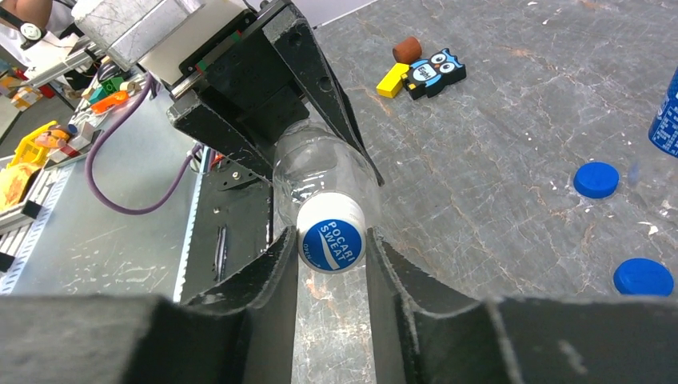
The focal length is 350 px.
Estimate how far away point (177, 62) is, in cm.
18.1
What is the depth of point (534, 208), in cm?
30.2
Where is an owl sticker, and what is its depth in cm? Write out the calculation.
Location: (436, 72)
Edges: (407, 89), (457, 59)
Size in pixels = sqrt((457 - 407)^2 + (89 - 59)^2) = 58 px
Physical size ≈ 7.0 cm
Depth = focal length * physical size / size in pixels = 350 * 7.0 / 58 = 42.2 cm
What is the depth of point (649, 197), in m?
0.271
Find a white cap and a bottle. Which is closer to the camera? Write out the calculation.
White cap: at (330, 218), depth ≈ 13.7 cm
Bottle: at (325, 188), depth ≈ 16.2 cm
Compare the depths: 13.7 < 16.2
Answer: white cap
